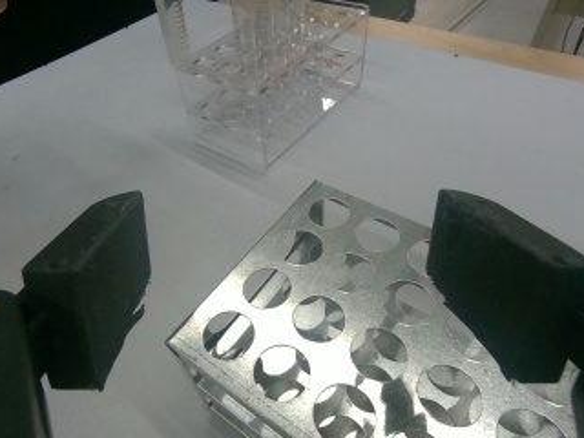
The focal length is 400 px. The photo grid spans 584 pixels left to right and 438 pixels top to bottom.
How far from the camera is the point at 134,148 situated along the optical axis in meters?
0.337

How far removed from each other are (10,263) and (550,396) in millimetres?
299

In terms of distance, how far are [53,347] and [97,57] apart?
491mm

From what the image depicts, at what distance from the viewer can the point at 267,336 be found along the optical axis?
14.0 centimetres

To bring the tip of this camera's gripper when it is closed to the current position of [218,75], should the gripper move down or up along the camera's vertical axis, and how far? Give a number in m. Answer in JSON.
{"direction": "up", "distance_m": 0.108}

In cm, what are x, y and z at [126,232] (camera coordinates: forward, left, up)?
(8.4, 3.6, -0.3)

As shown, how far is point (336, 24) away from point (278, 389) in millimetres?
293

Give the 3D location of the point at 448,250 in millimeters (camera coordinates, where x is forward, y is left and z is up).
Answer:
(98, -37, -8)

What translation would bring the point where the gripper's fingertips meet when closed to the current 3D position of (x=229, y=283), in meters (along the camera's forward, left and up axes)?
(0.042, 0.025, -0.019)

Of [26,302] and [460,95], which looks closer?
[26,302]

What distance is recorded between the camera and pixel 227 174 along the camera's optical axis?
309mm

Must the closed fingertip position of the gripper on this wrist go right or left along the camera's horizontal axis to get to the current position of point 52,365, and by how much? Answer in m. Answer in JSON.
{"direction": "left", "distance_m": 0.043}

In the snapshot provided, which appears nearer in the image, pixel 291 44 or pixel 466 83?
pixel 291 44

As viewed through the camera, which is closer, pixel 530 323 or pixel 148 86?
pixel 530 323

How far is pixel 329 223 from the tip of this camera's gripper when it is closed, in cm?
7.8

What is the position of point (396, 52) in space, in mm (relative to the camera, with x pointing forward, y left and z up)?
(436, -112, 180)

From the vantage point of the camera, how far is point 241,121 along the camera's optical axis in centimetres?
29.3

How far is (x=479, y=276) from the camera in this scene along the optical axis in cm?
8.9

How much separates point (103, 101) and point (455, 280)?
0.399 m

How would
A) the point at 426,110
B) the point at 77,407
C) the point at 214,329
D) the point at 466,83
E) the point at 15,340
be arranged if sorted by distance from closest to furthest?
the point at 15,340 < the point at 214,329 < the point at 77,407 < the point at 426,110 < the point at 466,83

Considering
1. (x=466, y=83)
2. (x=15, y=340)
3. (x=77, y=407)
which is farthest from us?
(x=466, y=83)

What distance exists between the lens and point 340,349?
136 millimetres

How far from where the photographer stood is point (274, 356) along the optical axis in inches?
5.47

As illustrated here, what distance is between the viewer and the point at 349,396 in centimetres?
12.8

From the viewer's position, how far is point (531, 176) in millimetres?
298

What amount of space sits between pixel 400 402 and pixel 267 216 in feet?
0.567

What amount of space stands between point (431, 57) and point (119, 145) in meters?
0.326
